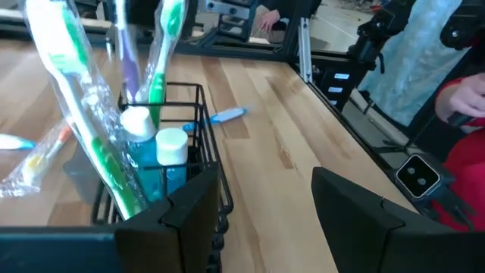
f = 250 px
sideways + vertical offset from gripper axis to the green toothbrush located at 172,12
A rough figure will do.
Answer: Left 6 centimetres / up 8 centimetres.
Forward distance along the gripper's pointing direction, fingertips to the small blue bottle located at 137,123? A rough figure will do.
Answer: Roughly 8 centimetres.
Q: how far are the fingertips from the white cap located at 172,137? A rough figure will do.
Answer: Roughly 9 centimetres.
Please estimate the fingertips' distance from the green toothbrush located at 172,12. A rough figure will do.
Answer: Roughly 12 centimetres.
